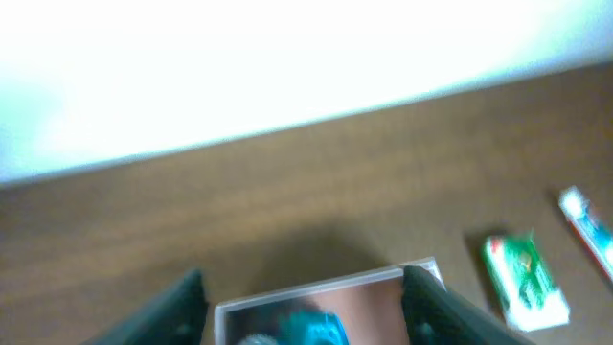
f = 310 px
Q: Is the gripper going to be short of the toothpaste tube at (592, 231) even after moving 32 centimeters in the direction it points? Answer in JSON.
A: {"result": false}
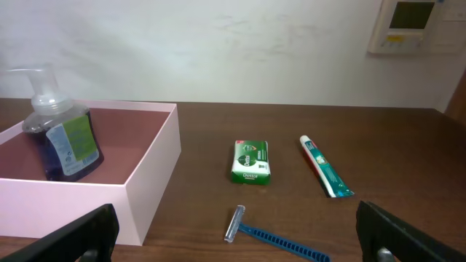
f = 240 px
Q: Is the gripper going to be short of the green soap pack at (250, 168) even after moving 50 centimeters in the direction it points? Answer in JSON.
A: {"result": false}
